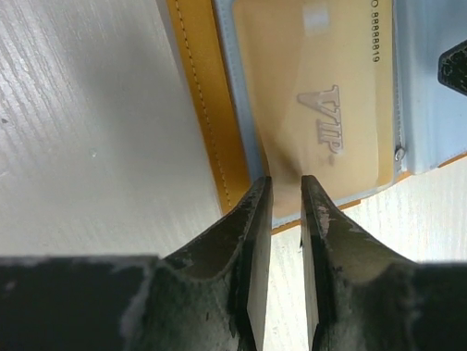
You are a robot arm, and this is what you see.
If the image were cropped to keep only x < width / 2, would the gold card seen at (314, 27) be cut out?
Yes.
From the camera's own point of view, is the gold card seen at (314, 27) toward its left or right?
Right.
